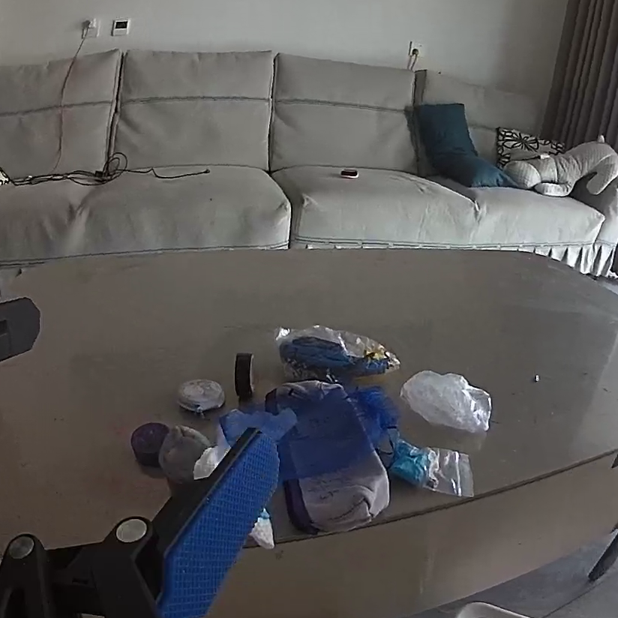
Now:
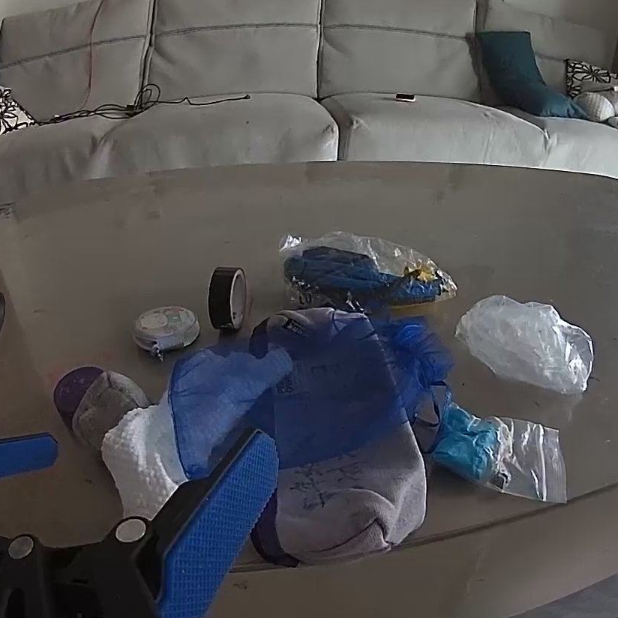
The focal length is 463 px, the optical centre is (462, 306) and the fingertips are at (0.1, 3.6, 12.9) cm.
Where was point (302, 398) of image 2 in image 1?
[306, 439]
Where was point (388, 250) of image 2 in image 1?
[352, 340]
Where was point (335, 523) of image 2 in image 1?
[342, 503]
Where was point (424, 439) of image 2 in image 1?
[385, 461]
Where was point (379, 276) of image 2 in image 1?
[347, 358]
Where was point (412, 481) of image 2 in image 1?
[381, 481]
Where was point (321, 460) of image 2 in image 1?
[324, 473]
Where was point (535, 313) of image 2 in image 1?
[451, 381]
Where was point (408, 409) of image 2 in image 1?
[374, 444]
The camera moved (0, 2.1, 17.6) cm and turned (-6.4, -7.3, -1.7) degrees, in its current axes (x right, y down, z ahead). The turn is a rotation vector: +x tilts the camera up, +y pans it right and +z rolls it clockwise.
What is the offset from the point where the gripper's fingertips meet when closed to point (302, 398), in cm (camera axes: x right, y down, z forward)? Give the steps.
Same point in image 1: (306, 439)
Lens distortion: too large to triangulate
Depth ≈ 26.6 cm
Right of the camera ≈ -9.8 cm
Down from the camera ≈ 5.6 cm
From the fingertips = (right, down, depth) − fingertips = (-9.8, 5.6, 26.6) − (0.1, 3.6, 12.9) = (-9.9, 2.0, 13.7) cm
Between the fingers? no
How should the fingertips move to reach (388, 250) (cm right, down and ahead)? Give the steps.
Same point in image 1: (352, 340)
Lens distortion: small
Without the rotation = (352, 340) rotated by (6.4, 7.3, 1.7) degrees = (413, 286)
Shift in y = 286 − 250 = 36 px
Pixels from centre = 286 − 306 = -20 px
Depth = (focal length × move down − pixels from centre × move ahead) / shift = (463 × 2.1 − (-20) × 17.6) / 36 = (972.3 − (-352)) / 36 = 1324.3 / 36 = 36.8 cm
Right of the camera = (x − centre x) × depth / focal length = (388 − 462) × 36.8 / 463 = -5.9 cm
Down from the camera = (y − centre y) × depth / focal length = (250 − 306) × 36.8 / 463 = -4.5 cm
From the fingertips = (right, down, depth) − fingertips = (-5.9, -4.5, 36.8) − (0.1, 3.6, 12.9) = (-6.0, -8.1, 23.9) cm
Between the fingers? no
